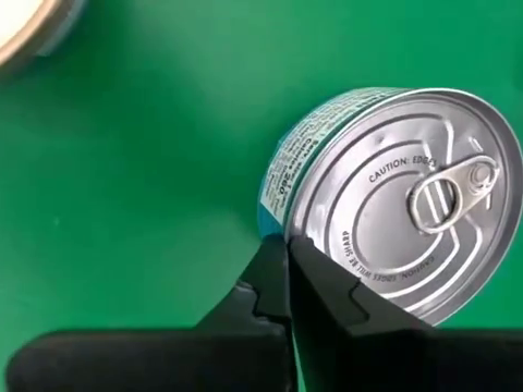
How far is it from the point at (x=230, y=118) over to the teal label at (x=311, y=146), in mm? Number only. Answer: 30
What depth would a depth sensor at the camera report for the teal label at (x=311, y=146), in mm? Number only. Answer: 115
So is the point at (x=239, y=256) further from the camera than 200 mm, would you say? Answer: No.
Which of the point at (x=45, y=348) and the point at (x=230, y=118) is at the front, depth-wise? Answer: point at (x=45, y=348)
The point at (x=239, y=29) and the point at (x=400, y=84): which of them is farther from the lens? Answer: point at (x=400, y=84)
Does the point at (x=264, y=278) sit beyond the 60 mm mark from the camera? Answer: Yes.
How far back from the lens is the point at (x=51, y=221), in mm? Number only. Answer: 115
